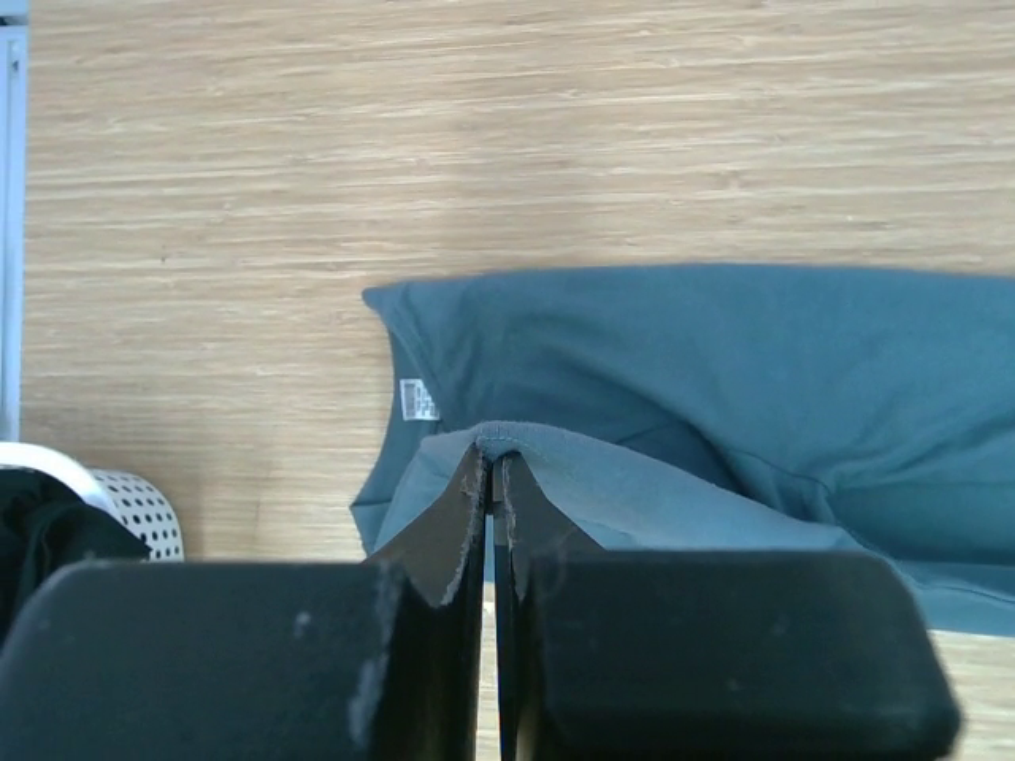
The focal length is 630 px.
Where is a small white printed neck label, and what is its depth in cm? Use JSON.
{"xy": [417, 403], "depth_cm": 39.7}
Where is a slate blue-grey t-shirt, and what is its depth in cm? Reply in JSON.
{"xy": [689, 405], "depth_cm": 38.1}
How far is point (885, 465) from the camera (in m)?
0.367
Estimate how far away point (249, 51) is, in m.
0.425
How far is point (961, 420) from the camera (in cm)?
36.4
